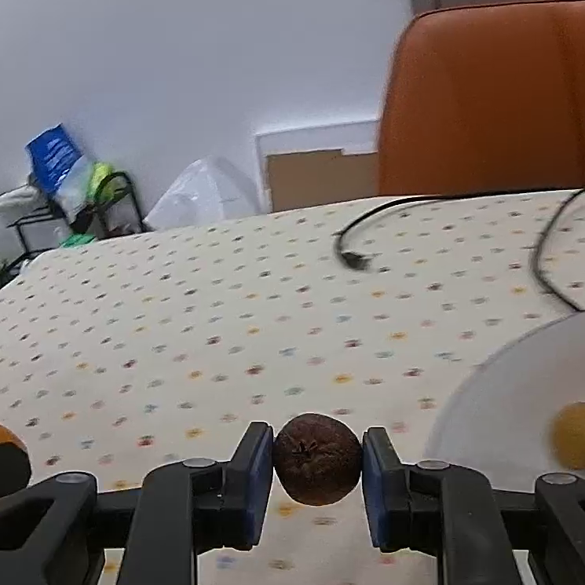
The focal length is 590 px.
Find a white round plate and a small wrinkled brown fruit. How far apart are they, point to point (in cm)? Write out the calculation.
White round plate: at (510, 377), depth ≈ 22.9 cm
Small wrinkled brown fruit: at (317, 457), depth ≈ 13.1 cm
Difference in the image plane ≈ 7.7 cm
Depth difference = 22.9 - 13.1 = 9.8 cm
Straight-line distance = sqrt(difference in the image plane^2 + depth difference^2) = sqrt(7.7^2 + 9.8^2) = 12.5 cm
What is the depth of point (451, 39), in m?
0.547
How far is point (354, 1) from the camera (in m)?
1.480
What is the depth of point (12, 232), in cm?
208.3
